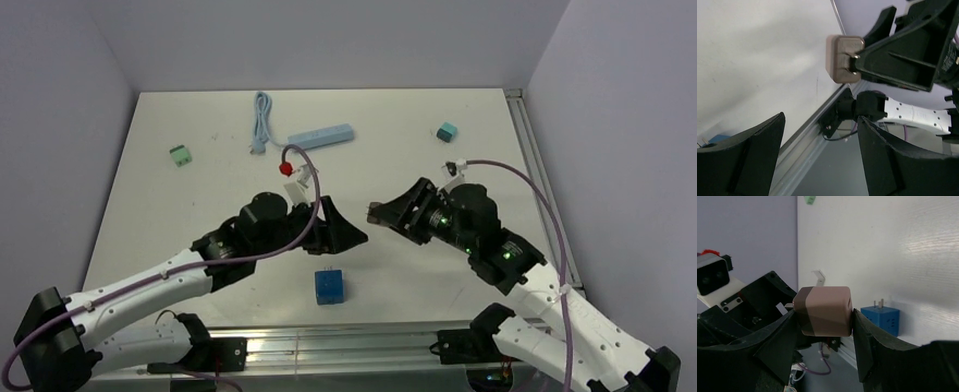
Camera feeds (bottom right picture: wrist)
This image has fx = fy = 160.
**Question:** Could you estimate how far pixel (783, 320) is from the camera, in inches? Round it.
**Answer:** 5 in

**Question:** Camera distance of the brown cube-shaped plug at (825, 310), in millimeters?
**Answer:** 125 mm

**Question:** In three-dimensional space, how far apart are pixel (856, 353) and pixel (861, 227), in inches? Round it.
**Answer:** 14 in

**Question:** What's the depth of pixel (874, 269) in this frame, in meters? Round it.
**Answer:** 0.38 m

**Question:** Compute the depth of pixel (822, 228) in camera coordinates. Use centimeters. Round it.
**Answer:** 58 cm

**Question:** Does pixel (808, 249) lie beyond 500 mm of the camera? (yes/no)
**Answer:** Yes

